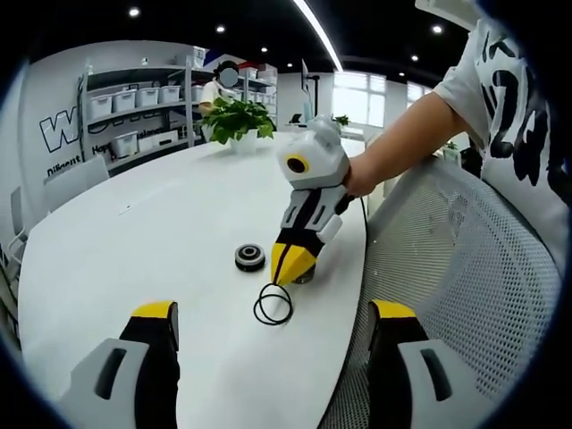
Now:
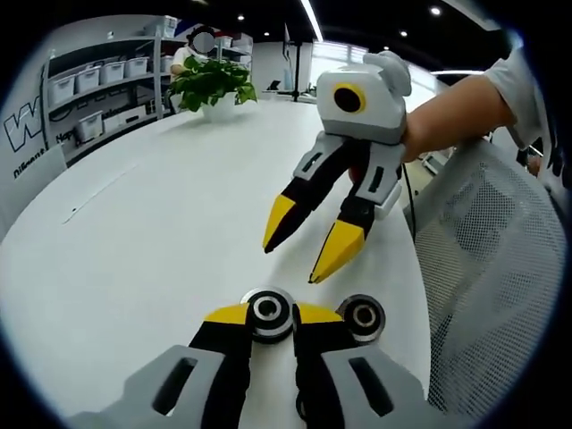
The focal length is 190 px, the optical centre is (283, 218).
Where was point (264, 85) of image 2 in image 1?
[287, 118]
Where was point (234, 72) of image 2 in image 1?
[255, 113]
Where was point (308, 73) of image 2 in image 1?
[330, 104]
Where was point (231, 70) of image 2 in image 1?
[252, 110]
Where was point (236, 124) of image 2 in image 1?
[256, 157]
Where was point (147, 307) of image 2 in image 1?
[185, 256]
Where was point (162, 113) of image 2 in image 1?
[193, 139]
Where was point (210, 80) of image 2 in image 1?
[235, 119]
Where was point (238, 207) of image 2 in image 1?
[247, 213]
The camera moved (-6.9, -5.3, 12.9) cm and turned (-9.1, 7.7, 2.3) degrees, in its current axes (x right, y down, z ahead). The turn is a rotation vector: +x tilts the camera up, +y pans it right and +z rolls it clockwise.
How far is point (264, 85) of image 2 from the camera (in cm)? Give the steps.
Match in image 1: (287, 118)
Lens distortion: too large to triangulate
Depth ≈ 377.4 cm
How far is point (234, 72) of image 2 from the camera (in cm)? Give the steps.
Match in image 1: (255, 113)
Lens distortion: too large to triangulate
Depth ≈ 54.9 cm
